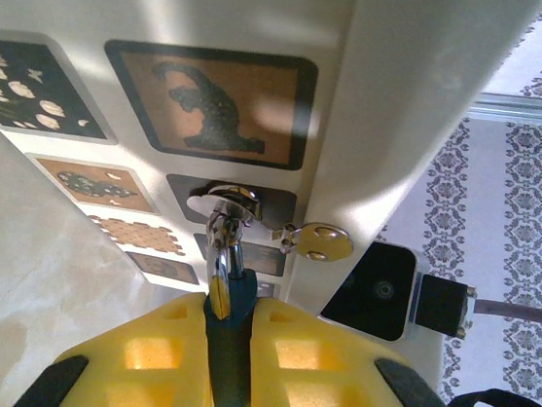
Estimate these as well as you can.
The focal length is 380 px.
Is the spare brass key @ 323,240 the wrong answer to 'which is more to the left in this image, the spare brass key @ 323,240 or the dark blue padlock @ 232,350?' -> Yes.
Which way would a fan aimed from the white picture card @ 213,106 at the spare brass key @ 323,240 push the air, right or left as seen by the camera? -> Right.
